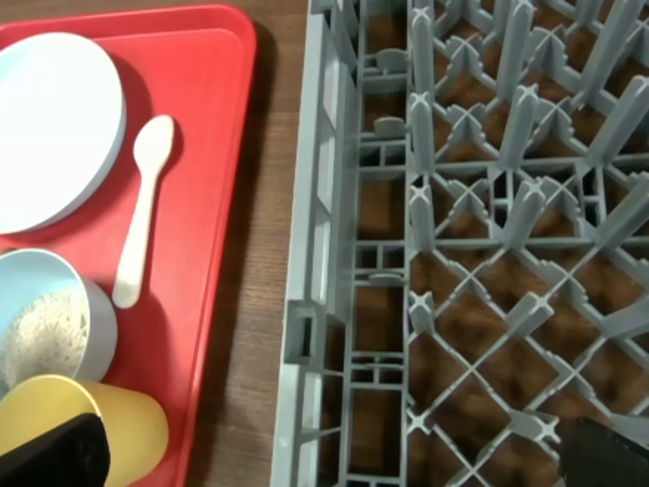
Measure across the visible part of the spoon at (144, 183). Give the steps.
Actual size ≈ 15.5 cm
Endpoints: (118, 305), (159, 115)
Size in the image = sqrt((159 - 118)^2 + (305 - 115)^2) = 194 px
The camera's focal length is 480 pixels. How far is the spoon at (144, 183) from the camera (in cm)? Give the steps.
Depth = focal length * actual size / size in the image = 480 * 15.5 / 194 = 38.4 cm
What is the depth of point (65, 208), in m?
0.371
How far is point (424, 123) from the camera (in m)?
0.253
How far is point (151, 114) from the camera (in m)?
0.394
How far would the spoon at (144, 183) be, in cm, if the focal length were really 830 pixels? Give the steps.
Depth = focal length * actual size / size in the image = 830 * 15.5 / 194 = 66.3 cm
